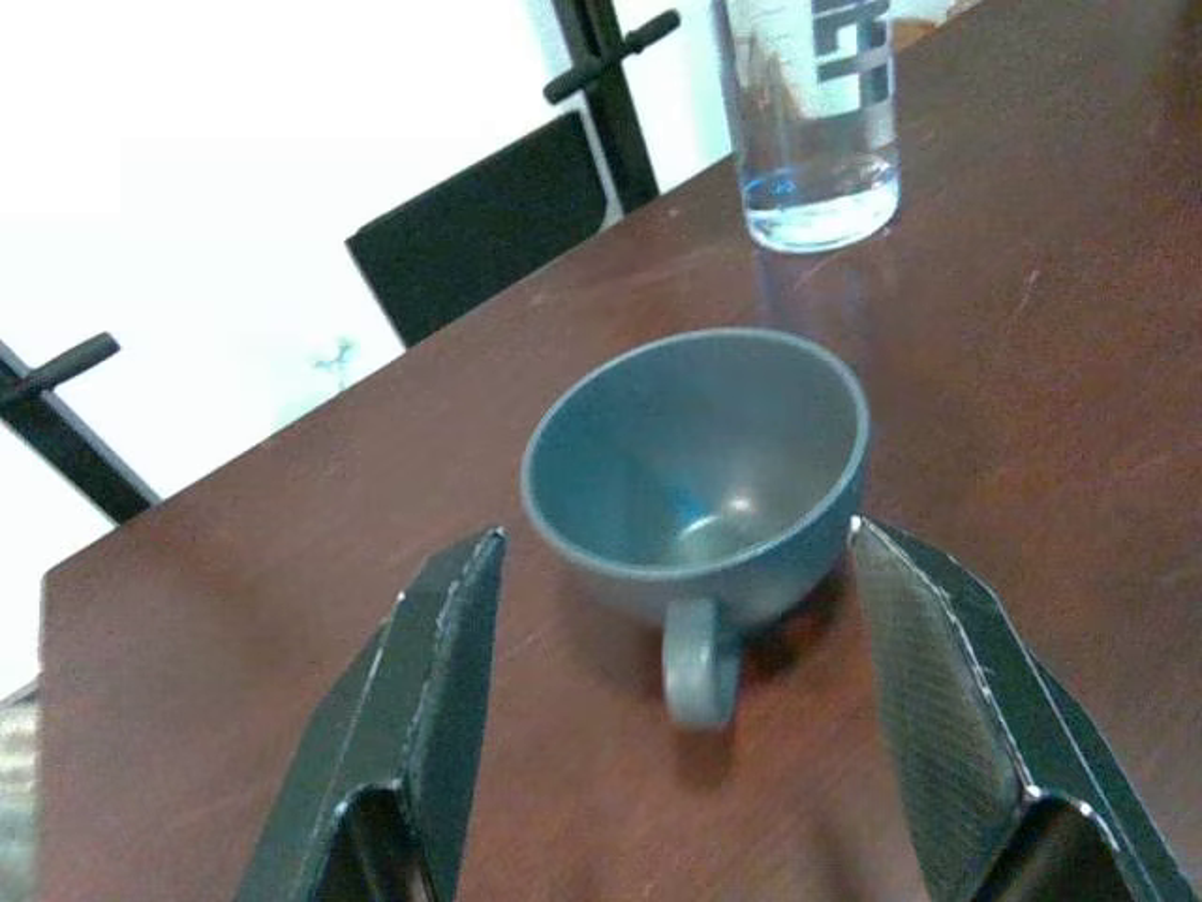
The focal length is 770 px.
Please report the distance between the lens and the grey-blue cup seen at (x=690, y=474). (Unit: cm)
26.5 centimetres
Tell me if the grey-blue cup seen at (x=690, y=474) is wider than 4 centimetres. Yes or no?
yes
